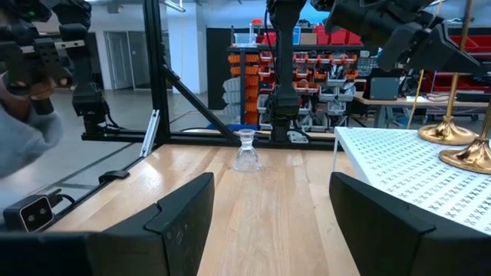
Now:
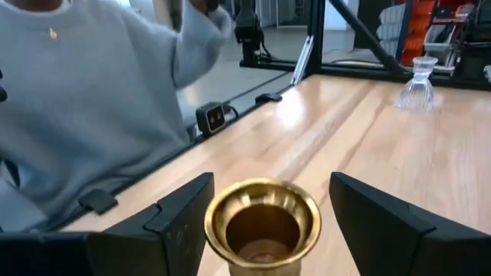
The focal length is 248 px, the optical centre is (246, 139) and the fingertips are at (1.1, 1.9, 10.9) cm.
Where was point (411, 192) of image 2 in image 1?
[245, 250]
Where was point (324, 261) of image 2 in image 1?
out of view
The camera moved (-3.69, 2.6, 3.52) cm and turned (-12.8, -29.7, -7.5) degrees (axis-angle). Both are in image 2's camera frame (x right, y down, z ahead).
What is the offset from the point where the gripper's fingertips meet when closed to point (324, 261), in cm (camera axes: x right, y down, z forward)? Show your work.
In image 1: out of view, so can't triangulate
Depth by eye ≈ 22.8 cm
Right of the camera ≈ 7.3 cm
Down from the camera ≈ 11.3 cm
From the fingertips = (right, down, depth) − fingertips = (7.3, 11.3, 22.8) − (1.1, 1.9, 10.9) = (6.2, 9.4, 11.9) cm
Is that point where the fingertips would close? no
